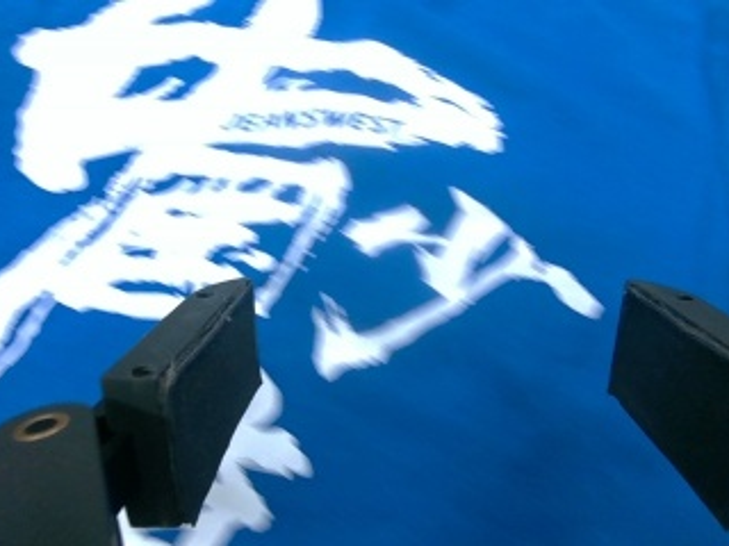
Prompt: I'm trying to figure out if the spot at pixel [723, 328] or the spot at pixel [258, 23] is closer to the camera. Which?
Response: the spot at pixel [723, 328]

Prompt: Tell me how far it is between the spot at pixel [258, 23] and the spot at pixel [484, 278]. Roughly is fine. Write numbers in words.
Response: thirteen centimetres

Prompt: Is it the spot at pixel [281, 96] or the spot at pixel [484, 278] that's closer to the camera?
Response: the spot at pixel [484, 278]

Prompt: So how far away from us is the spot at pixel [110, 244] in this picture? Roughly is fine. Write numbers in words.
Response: fourteen centimetres

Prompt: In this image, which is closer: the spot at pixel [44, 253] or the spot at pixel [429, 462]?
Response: the spot at pixel [429, 462]

